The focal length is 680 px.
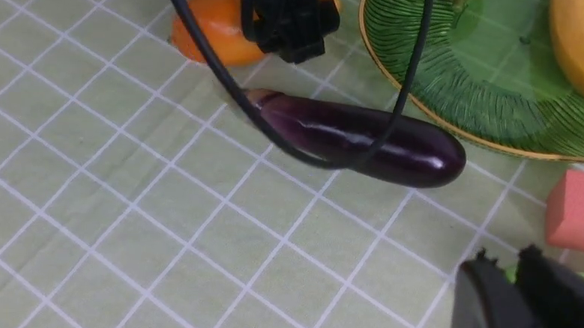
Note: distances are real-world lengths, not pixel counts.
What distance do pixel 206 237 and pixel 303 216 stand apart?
6.5 centimetres

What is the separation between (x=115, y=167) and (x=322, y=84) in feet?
0.529

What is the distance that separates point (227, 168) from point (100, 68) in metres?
0.134

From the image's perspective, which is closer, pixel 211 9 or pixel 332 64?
pixel 211 9

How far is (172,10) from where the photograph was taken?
0.538 metres

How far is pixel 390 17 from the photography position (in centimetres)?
51.6

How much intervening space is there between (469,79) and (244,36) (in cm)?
16.8

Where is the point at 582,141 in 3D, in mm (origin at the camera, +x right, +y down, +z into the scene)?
(190, -15, 467)

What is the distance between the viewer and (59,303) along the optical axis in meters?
0.415

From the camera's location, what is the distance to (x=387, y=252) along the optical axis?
436mm

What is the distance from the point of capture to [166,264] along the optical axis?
16.90 inches

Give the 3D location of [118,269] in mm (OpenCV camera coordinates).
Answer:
(-110, 68, 427)

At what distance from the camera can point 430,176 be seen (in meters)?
0.429

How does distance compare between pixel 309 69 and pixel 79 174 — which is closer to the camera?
pixel 79 174

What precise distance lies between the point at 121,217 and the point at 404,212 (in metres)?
0.186

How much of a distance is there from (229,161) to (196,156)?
0.077 ft

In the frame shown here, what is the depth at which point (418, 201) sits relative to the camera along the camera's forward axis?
0.454 metres

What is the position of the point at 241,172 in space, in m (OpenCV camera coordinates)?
(-0.035, 0.006, 0.464)

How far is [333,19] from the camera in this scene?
420 mm

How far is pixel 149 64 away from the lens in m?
0.510
